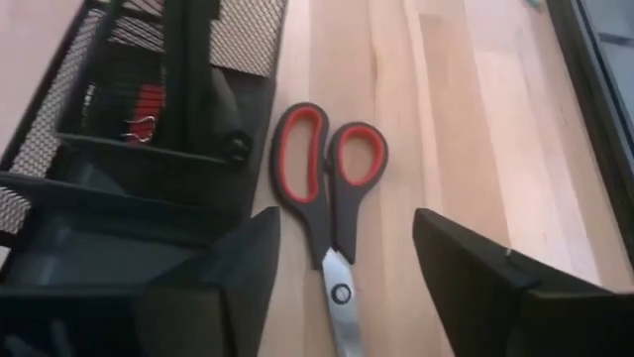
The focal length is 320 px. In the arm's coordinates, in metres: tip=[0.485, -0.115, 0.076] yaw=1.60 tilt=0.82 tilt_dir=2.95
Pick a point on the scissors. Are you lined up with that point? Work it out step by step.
Scissors: at (331, 242)
Going straight down, the gripper lands at: (303, 268)
Offset right in the picture ≈ 0.014 m
Offset up in the picture ≈ 0.015 m
Picture right, in the arm's axes = (cos(yaw), sin(yaw)) = (cos(1.60), sin(1.60)) = (-0.029, 1.000)
Picture up, in the arm's axes = (-sin(yaw), cos(yaw)) = (-1.000, -0.029)
Move = offset right * picture right + offset up * picture up = 0.014 * (-0.029, 1.000) + 0.015 * (-1.000, -0.029) = (-0.015, 0.014) m
Target = tip + move = (0.485, -0.115) + (-0.015, 0.014) = (0.470, -0.101) m
Length of the move = sqrt((-0.015)^2 + 0.014^2) = 0.021 m
Lined up (within 0.02 m)? 0.021 >= 0.02, so no
